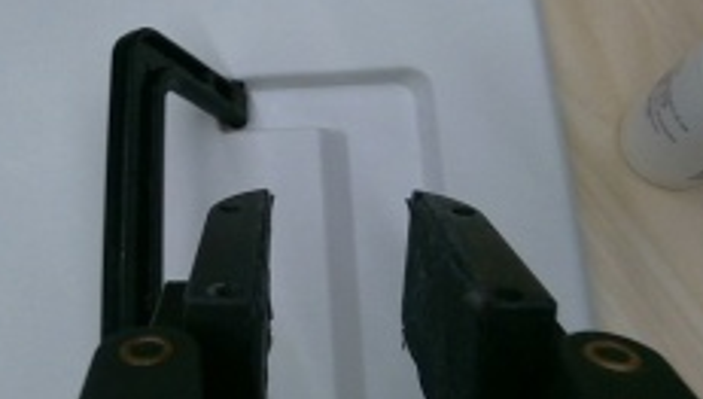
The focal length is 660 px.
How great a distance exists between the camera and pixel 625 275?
20.6 centimetres

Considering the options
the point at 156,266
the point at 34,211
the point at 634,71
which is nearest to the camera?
the point at 156,266

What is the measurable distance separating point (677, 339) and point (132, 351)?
0.178 meters

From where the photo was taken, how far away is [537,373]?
76 millimetres

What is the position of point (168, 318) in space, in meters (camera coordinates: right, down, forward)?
(-0.023, 0.015, 0.080)

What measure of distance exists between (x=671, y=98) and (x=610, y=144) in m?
0.033

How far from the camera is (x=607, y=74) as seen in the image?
0.733ft

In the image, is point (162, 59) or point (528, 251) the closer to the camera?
point (162, 59)

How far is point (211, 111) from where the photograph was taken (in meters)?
0.172

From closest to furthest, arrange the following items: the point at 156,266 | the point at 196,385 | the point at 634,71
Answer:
the point at 196,385, the point at 156,266, the point at 634,71

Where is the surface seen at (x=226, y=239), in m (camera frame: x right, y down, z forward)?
(-0.017, 0.005, 0.088)

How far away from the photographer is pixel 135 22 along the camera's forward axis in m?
0.185

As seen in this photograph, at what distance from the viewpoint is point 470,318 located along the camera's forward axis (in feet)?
0.254

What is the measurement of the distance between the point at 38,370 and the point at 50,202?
0.044 meters

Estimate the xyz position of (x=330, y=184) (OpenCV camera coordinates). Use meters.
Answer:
(-0.006, -0.004, 0.180)

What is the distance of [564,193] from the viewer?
0.182 metres

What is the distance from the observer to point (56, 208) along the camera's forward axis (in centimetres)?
17.0

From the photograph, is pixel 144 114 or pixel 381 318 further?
pixel 381 318

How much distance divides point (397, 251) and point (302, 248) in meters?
0.025

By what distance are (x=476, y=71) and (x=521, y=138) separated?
0.023m

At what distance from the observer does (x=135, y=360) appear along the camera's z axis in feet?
0.221

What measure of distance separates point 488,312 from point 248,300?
0.087 feet

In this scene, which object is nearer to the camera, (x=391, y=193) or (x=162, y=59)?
(x=162, y=59)
